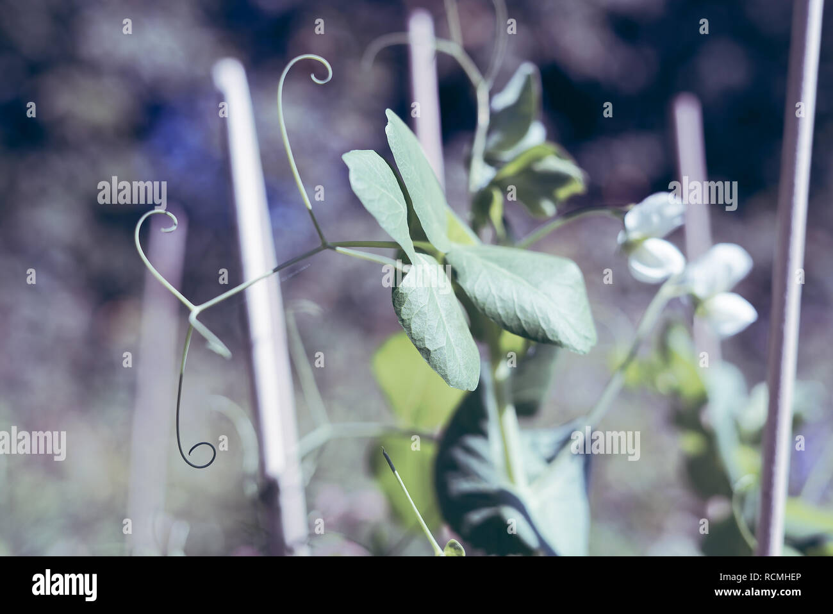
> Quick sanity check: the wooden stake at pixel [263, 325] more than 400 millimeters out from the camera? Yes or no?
no
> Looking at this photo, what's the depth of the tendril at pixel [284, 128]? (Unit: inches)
7.9 inches
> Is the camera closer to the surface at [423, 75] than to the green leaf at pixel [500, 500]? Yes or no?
no
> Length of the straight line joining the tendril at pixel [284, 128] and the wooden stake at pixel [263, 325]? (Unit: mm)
83 millimeters
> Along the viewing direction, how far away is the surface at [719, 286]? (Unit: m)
0.243 meters
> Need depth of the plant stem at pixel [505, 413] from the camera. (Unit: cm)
23.8 centimeters
